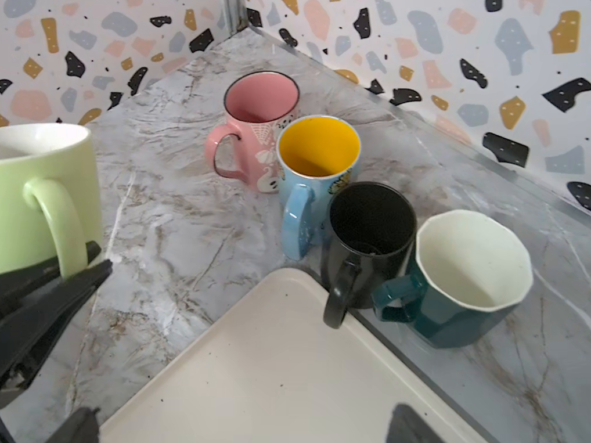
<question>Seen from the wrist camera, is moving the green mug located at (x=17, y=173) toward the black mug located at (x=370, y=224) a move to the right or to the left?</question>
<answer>Right.</answer>
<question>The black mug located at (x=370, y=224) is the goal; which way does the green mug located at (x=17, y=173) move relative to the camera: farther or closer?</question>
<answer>Farther.</answer>
